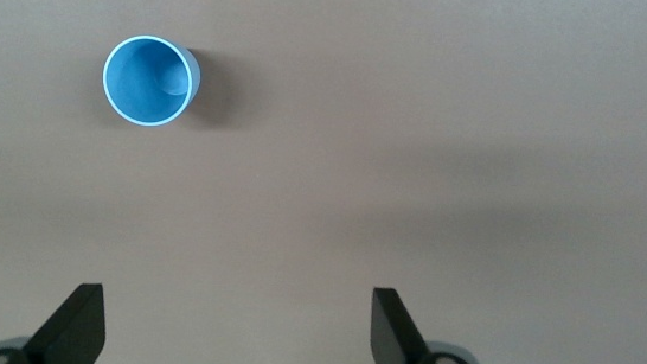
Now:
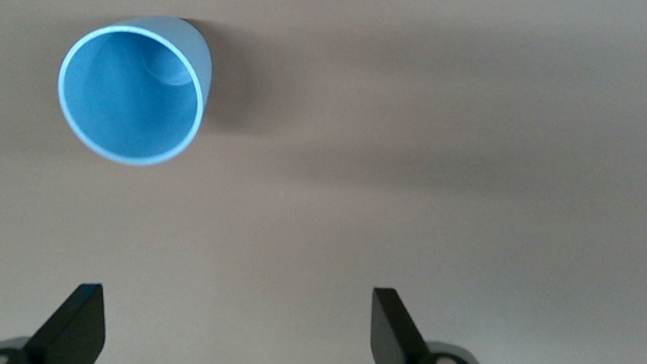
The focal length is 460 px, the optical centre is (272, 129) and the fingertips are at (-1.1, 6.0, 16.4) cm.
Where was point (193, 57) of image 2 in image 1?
[191, 64]
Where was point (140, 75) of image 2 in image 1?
[153, 86]
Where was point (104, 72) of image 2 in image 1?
[129, 78]
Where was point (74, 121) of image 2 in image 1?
[109, 95]
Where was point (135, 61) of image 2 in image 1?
[149, 76]
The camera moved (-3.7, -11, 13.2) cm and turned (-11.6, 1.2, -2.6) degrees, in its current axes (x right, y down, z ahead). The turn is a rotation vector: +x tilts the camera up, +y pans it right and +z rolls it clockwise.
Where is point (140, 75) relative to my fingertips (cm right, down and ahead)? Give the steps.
Match in image 1: (153, 86)
Lens distortion: small
Without the rotation = (153, 86) rotated by (11.6, -1.2, 2.6) degrees = (142, -18)
Disparity in y = -18 - 75 = -93 px
Pixels from centre = -18 - 129 = -147 px
Depth = (focal length × move down - pixels from centre × move ahead) / disparity = (460 × (-11) - (-147) × 13.2) / (-93) = (-5060 - (-1940.4)) / (-93) = -3119.6 / (-93) = 33.5 cm
Right of the camera = (x - centre x) × depth / focal length = (140 - 272) × 33.5 / 460 = -9.6 cm
Down from the camera = (y - centre y) × depth / focal length = (75 - 129) × 33.5 / 460 = -3.9 cm
Offset = (right, down, depth) - fingertips = (-9.6, -3.9, 33.5) - (-1.1, 6.0, 16.4) = (-8.5, -9.9, 17.1) cm
If I closed now, would that point be between the fingertips? no
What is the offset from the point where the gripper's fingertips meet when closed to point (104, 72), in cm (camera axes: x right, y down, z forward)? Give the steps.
Match in image 1: (129, 78)
Lens distortion: small
Without the rotation = (129, 78) rotated by (11.6, -1.2, 2.6) degrees = (116, -28)
Disparity in y = -28 - 72 = -100 px
Pixels from centre = -28 - 129 = -157 px
Depth = (focal length × move down - pixels from centre × move ahead) / disparity = (460 × (-11) - (-157) × 13.2) / (-100) = (-5060 - (-2072.4)) / (-100) = -2987.6 / (-100) = 29.9 cm
Right of the camera = (x - centre x) × depth / focal length = (104 - 272) × 29.9 / 460 = -10.9 cm
Down from the camera = (y - centre y) × depth / focal length = (72 - 129) × 29.9 / 460 = -3.7 cm
Offset = (right, down, depth) - fingertips = (-10.9, -3.7, 29.9) - (-1.1, 6.0, 16.4) = (-9.8, -9.7, 13.5) cm
If I closed now, would that point be between the fingertips? no
